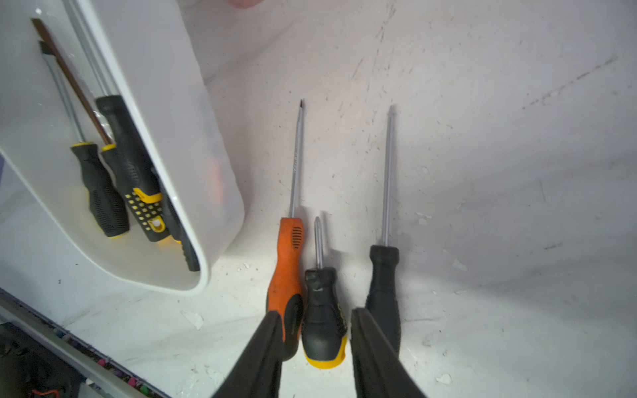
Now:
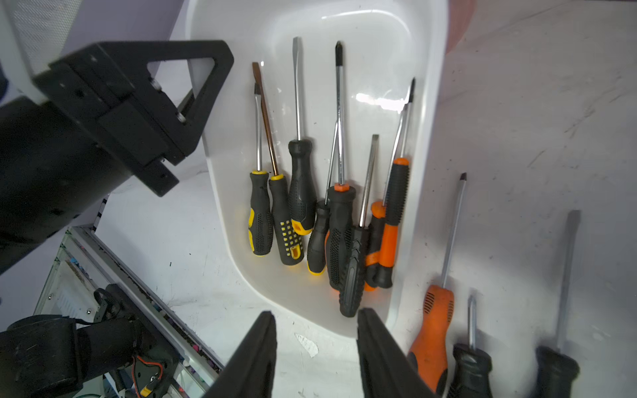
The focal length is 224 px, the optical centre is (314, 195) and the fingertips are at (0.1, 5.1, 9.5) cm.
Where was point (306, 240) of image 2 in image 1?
[164, 209]
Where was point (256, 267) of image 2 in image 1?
[116, 252]
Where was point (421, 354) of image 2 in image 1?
[271, 287]
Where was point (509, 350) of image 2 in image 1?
[357, 259]
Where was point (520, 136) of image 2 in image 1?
[342, 51]
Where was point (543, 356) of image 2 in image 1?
[372, 253]
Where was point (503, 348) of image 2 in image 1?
[352, 259]
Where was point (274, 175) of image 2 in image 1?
[105, 145]
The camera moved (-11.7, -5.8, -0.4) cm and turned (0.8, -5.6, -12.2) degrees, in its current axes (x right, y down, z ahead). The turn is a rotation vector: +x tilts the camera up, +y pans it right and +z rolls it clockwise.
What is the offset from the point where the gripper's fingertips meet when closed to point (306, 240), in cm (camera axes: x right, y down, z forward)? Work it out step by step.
In image 1: (164, 209)
Lens distortion: small
With the camera's turn undone = (164, 209) rotated by (-0.8, 5.6, 12.2) degrees = (194, 183)
Shift in x = 194 - 306 = -112 px
Pixels from centre = 194 - 314 = -120 px
Depth = (focal length · move right - pixels from centre · move ahead) / shift = (224 · (-11.7) - (-120) · (-0.4)) / (-112) = (-2620.8 - 48) / (-112) = -2668.8 / (-112) = 23.8 cm
Right of the camera ≈ -0.9 cm
Down from the camera ≈ 4.5 cm
Offset = (right, down, depth) - fingertips = (-0.9, 4.5, 23.8) - (0.1, 5.1, 9.5) = (-1.0, -0.6, 14.3) cm
Would the fingertips close on that exact spot? no
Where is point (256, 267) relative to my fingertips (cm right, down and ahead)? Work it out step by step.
In image 1: (116, 252)
Lens distortion: small
With the camera's turn undone = (116, 252) rotated by (-0.8, 5.6, 12.2) degrees = (144, 213)
Shift in x = 144 - 256 = -112 px
Pixels from centre = 144 - 314 = -170 px
Depth = (focal length · move right - pixels from centre · move ahead) / shift = (224 · (-11.7) - (-170) · (-0.4)) / (-112) = (-2620.8 - 68) / (-112) = -2688.8 / (-112) = 24.0 cm
Right of the camera ≈ -6.2 cm
Down from the camera ≈ 7.2 cm
Offset = (right, down, depth) - fingertips = (-6.2, 7.2, 24.0) - (0.1, 5.1, 9.5) = (-6.3, 2.1, 14.5) cm
Would the fingertips close on that exact spot? no
